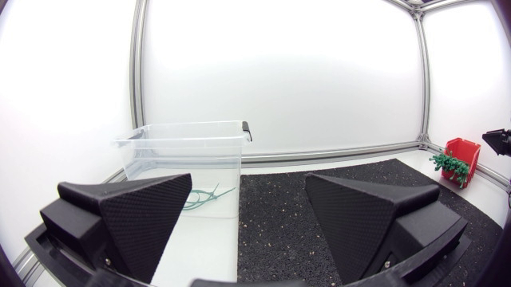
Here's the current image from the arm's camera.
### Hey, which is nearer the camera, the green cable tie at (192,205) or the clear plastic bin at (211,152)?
the clear plastic bin

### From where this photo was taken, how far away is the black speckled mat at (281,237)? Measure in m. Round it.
approximately 0.26 meters

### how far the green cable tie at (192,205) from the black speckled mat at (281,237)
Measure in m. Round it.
approximately 0.21 meters

